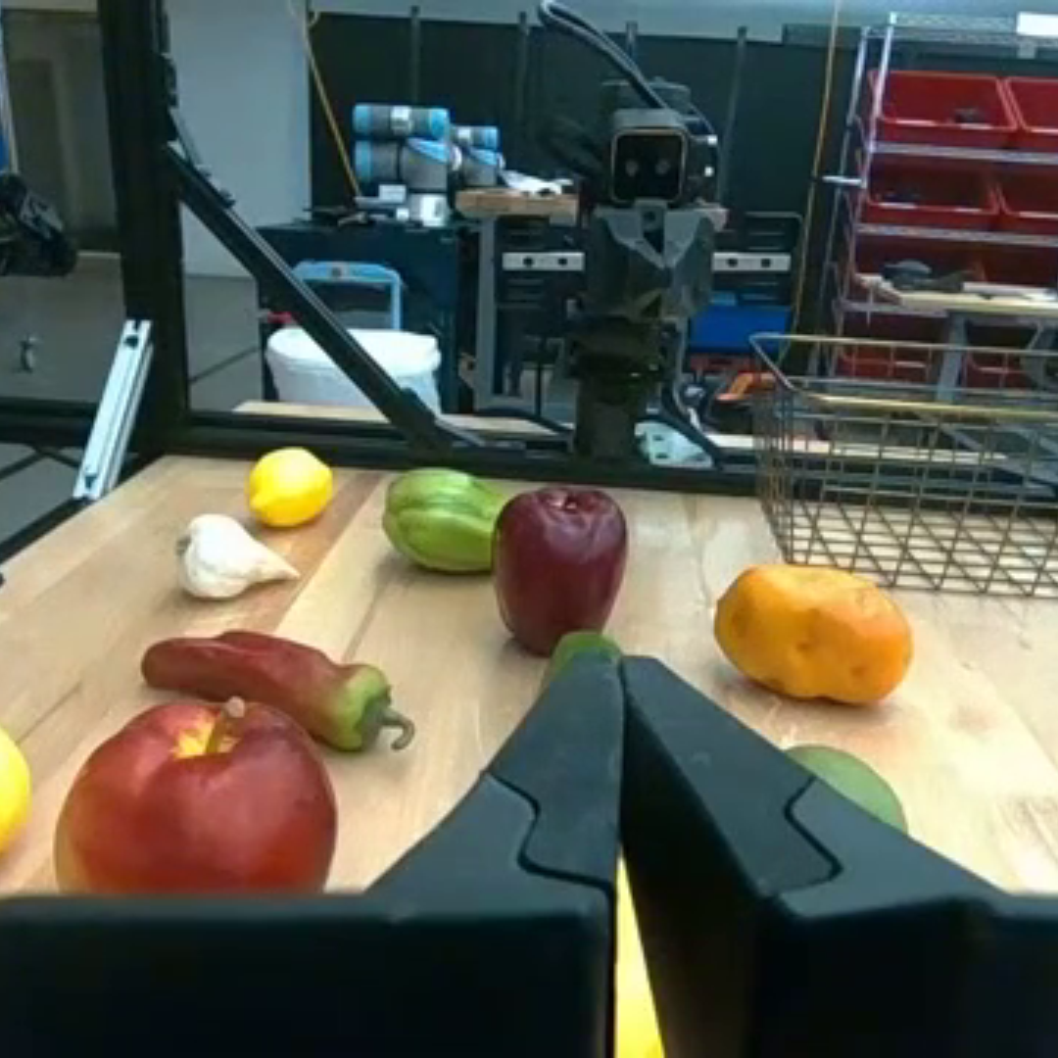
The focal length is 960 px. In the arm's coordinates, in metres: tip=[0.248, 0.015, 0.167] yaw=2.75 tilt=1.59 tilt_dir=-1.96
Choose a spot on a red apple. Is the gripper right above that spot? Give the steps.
Red apple: at (204, 803)
Spot straight below the gripper: below the image
Error right in the image ≈ -0.094 m
Error up in the image ≈ 0.116 m
Image right, in the arm's axes = (cos(yaw), sin(yaw)) = (cos(2.75), sin(2.75)) = (-0.924, 0.382)
Image up, in the arm's axes = (-sin(yaw), cos(yaw)) = (-0.382, -0.924)
Move = error right · image right + error up · image up = -0.094 · (-0.924, 0.382) + 0.116 · (-0.382, -0.924) = (0.043, -0.143) m
Target = tip + move = (0.248, 0.015) + (0.043, -0.143) = (0.291, -0.128) m
Distance to move = √(0.043² + (-0.143)²) = 0.149 m
Lined up (within 0.02 m)? 0.149 ≥ 0.02, so no
